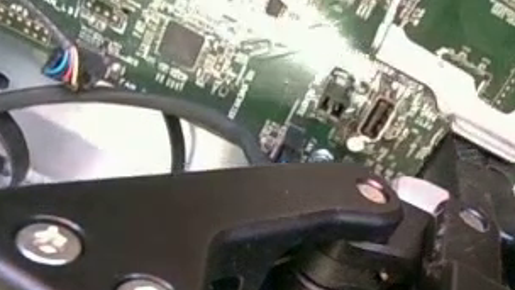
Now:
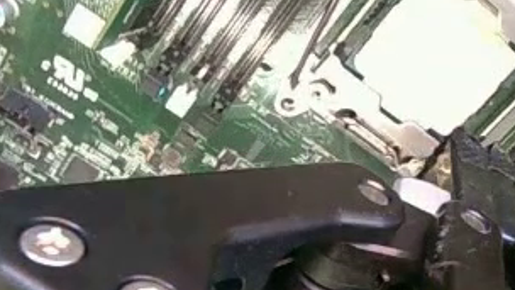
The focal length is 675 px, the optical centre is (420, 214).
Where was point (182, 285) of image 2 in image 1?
on the gripper
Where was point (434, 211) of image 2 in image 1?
moved
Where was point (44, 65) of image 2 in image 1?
out of view
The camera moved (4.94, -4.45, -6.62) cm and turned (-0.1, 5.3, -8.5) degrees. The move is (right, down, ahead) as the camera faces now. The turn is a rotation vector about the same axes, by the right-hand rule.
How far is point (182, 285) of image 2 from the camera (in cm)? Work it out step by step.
Match in image 1: it moves with the camera, so can't triangulate
Depth by eye ≈ 7.3 cm
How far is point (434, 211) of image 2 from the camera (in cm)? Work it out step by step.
Match in image 1: it moved, so can't triangulate
Depth by eye ≈ 12.9 cm
